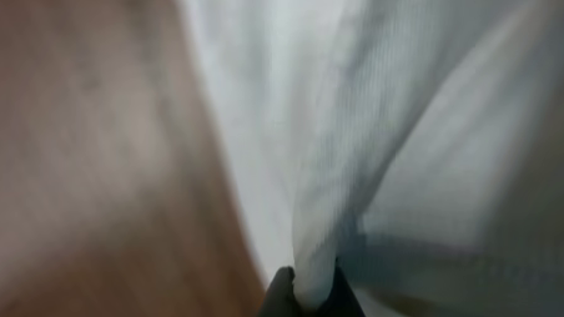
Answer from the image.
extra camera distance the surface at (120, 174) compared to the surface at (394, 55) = 2 cm.
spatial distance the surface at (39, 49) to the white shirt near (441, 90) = 11 cm.
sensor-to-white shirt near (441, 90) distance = 10 cm.
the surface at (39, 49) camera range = 12 cm.
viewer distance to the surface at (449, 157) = 11 cm.
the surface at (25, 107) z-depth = 12 cm.
